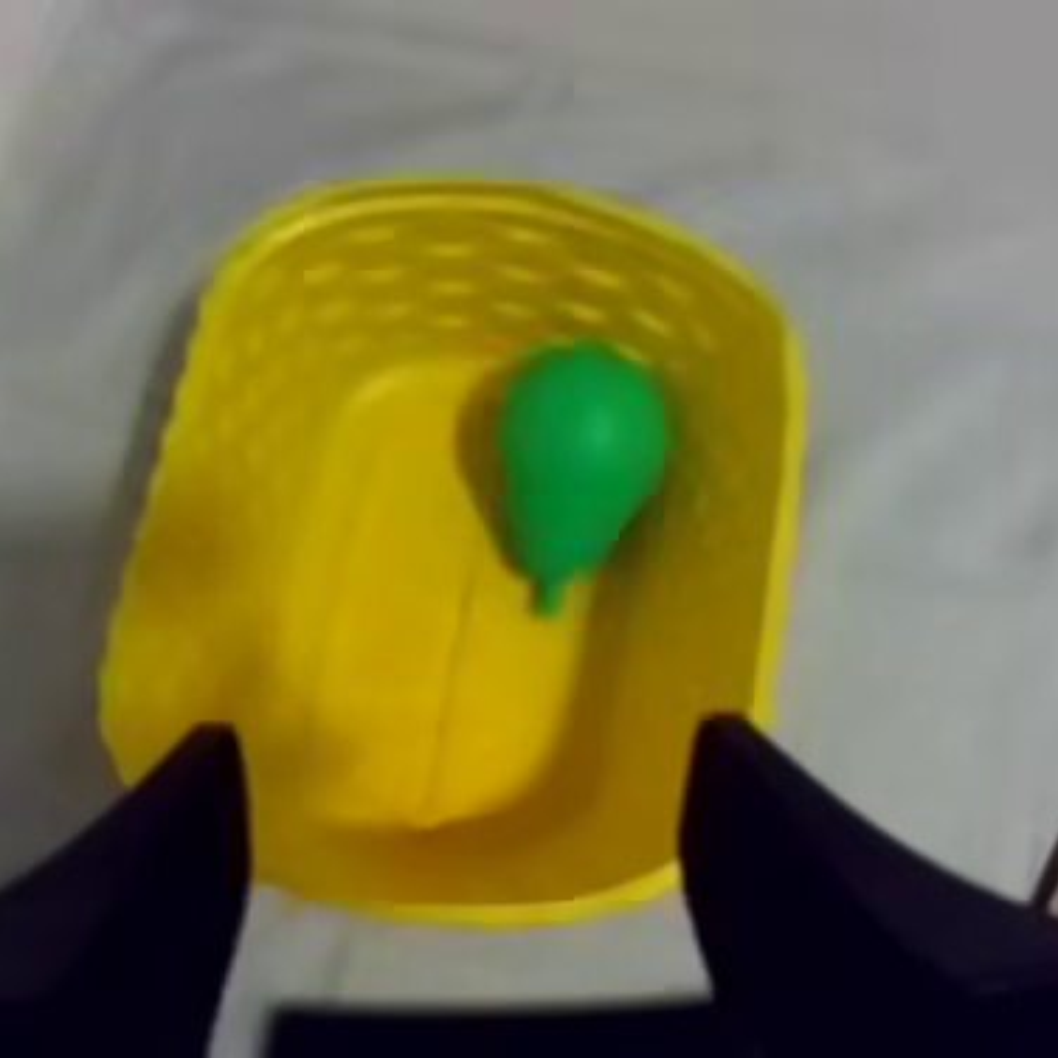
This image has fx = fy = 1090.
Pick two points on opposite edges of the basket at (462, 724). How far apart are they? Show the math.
Physical size ≈ 19.2 cm
Edges: (155, 473), (781, 629)
Size in the image = √((781 − 155)² + (629 − 473)²) = 645 px
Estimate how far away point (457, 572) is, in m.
0.43
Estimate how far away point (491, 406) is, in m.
0.45
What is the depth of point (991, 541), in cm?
42.7
